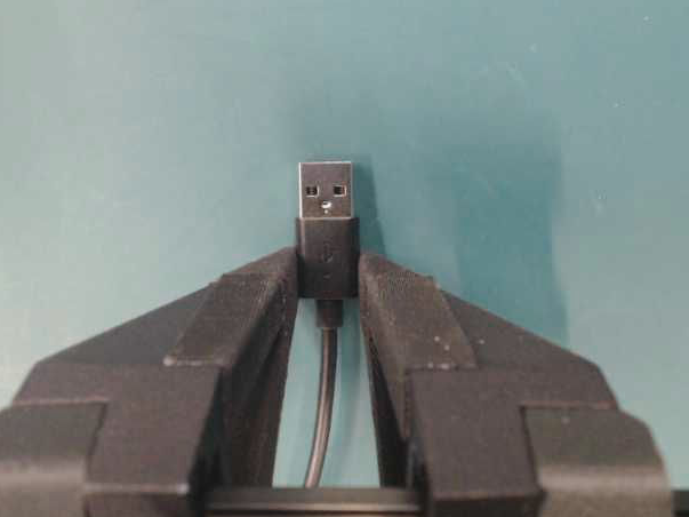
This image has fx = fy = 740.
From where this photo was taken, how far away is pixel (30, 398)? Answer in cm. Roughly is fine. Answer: 7 centimeters.
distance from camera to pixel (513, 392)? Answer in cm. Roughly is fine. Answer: 8 centimeters.
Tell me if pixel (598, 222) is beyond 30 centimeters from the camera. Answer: No.
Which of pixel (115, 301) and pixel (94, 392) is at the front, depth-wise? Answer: Pixel (94, 392).
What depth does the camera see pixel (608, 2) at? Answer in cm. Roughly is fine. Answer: 14 centimeters.
